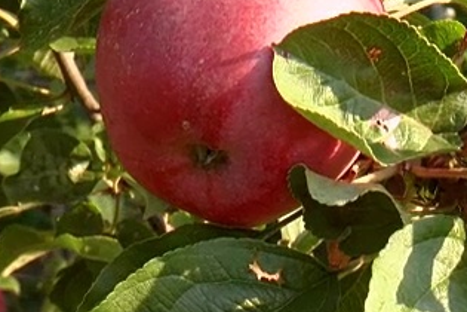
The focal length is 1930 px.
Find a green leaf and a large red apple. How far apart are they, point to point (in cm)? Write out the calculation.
Green leaf: at (374, 85), depth ~ 49.7 cm
Large red apple: at (220, 61), depth ~ 48.8 cm
Difference in the image plane ~ 4.0 cm
Depth difference = 49.7 - 48.8 = 0.9 cm
Distance = sqrt(difference in the image plane**2 + depth difference**2) = sqrt(4.0**2 + 0.9**2) = 4.1 cm
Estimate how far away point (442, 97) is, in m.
0.501
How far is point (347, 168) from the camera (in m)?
0.511
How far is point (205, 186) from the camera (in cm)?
50.6
